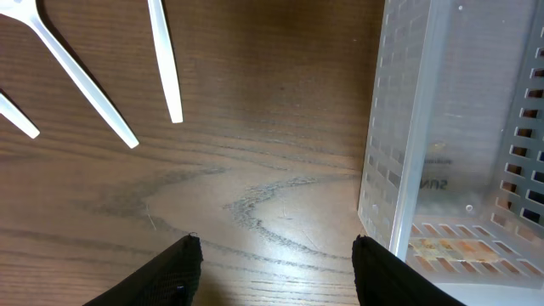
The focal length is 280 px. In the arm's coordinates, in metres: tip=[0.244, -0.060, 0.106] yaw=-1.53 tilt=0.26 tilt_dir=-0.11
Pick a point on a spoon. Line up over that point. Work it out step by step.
Spoon: pixel (25, 15)
Spot straight below the gripper: (267, 167)
Offset right in the picture ≈ -0.160 m
Offset up in the picture ≈ 0.104 m
Picture right, in the arm's axes = (cos(yaw), sin(yaw)) = (cos(-1.53), sin(-1.53)) = (0.041, -0.999)
Picture up, in the arm's axes = (-sin(yaw), cos(yaw)) = (0.999, 0.041)
Move = offset right × picture right + offset up × picture up = -0.160 × (0.041, -0.999) + 0.104 × (0.999, 0.041) = (0.097, 0.164) m
Target = tip + move = (0.244, -0.060) + (0.097, 0.164) = (0.341, 0.104) m
Length of the move = √(0.097² + 0.164²) = 0.191 m
Lined up already (within 0.02 m)? 0.191 ≥ 0.02, so no
